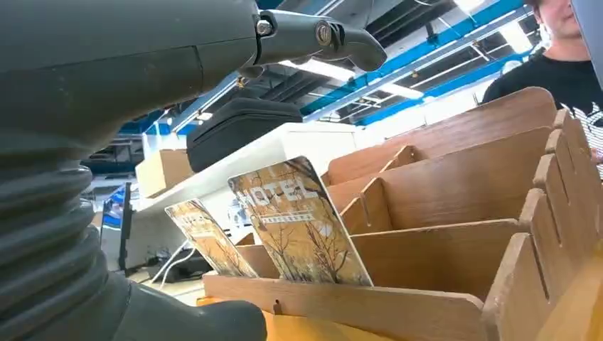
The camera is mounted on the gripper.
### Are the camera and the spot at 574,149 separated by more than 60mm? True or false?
True

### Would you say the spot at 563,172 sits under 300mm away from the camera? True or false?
True

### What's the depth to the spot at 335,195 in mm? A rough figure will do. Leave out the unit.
247

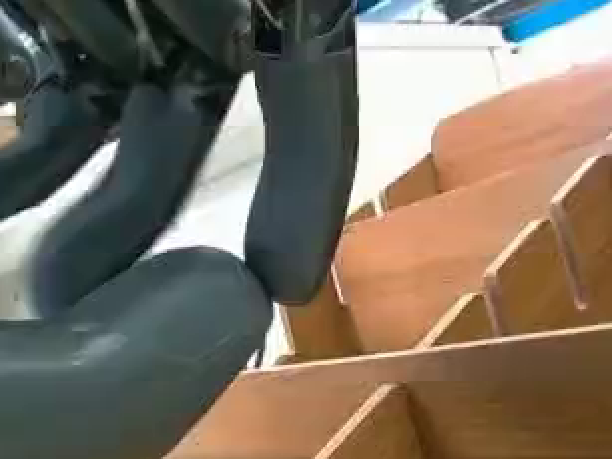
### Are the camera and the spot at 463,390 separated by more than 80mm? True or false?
True

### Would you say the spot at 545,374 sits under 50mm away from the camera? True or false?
False

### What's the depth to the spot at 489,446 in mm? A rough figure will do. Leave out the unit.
136

